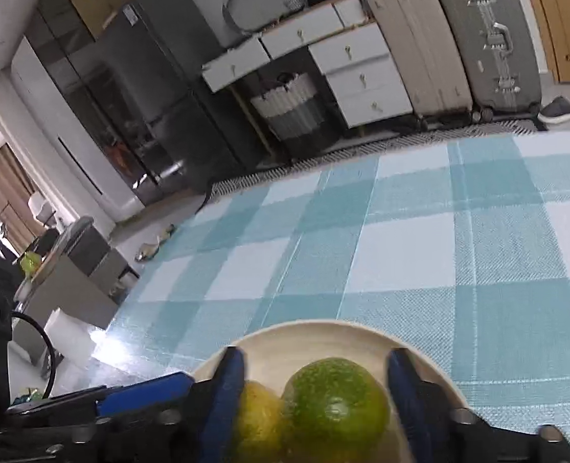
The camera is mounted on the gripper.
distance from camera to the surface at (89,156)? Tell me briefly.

Close to 330 centimeters.

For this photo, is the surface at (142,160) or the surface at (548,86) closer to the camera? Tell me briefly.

Going with the surface at (548,86).

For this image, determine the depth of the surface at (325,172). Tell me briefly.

Close to 42 centimeters.

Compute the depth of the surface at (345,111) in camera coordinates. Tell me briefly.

Its depth is about 189 centimeters.

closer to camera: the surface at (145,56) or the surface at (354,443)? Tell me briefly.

The surface at (354,443), by the look of it.

